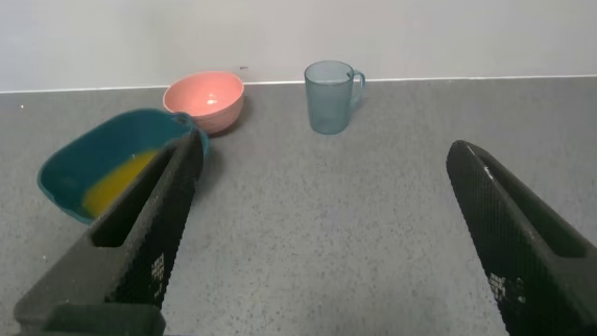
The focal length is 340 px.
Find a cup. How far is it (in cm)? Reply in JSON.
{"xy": [330, 97], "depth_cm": 56.4}
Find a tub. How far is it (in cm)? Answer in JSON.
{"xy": [69, 164], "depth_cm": 52.1}
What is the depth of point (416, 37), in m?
0.689
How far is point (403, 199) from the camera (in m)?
0.507
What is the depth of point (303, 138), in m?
0.623
